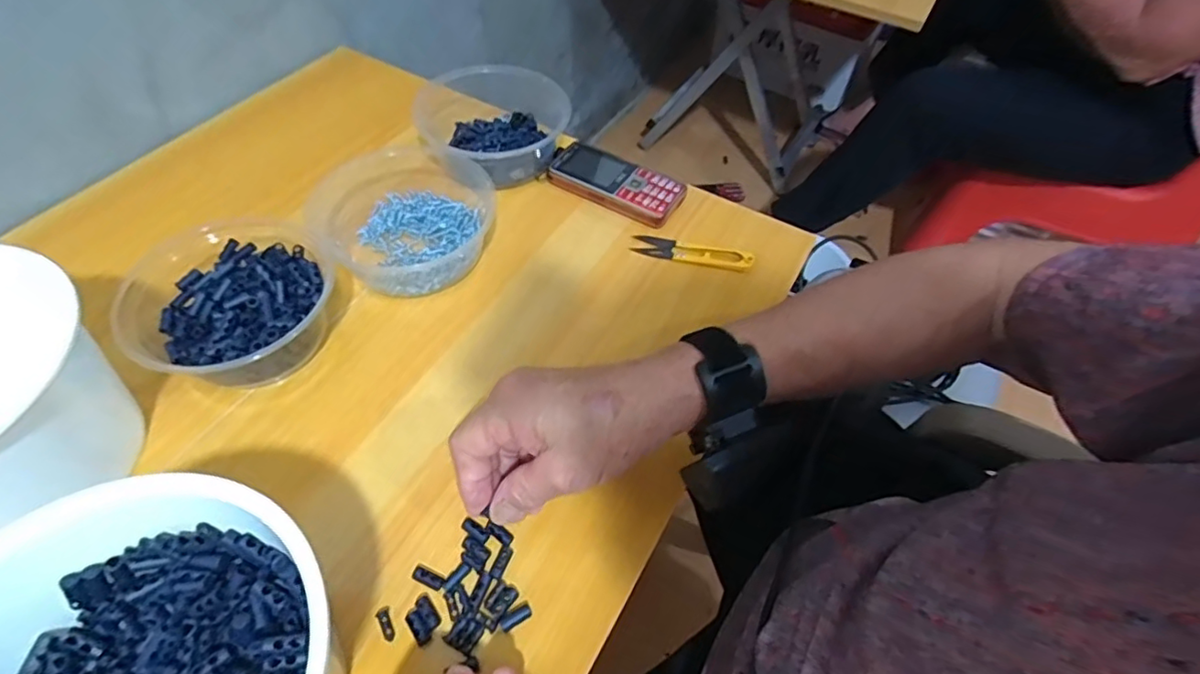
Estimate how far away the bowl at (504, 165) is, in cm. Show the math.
Edge pixels: (413, 118), (570, 118)
True span ~ 15.7 cm
Span in the image = 570 - 413 = 157 px
Focal length ~ 590 px
Depth = focal length * true span / span in the image = 590 * 15.7 / 157 = 59.0 cm
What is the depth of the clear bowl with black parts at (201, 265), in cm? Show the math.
Edge pixels: (111, 309), (330, 308)
True span ~ 16.2 cm
Span in the image = sqrt((330 - 111)**2 + (309 - 308)**2) = 219 px
Depth = focal length * true span / span in the image = 590 * 16.2 / 219 = 43.6 cm
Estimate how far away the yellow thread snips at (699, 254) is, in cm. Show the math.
Edge pixels: (633, 239), (754, 260)
True span ~ 10.9 cm
Span in the image = sqrt((754 - 633)**2 + (260 - 239)**2) = 123 px
Depth = focal length * true span / span in the image = 590 * 10.9 / 123 = 52.3 cm
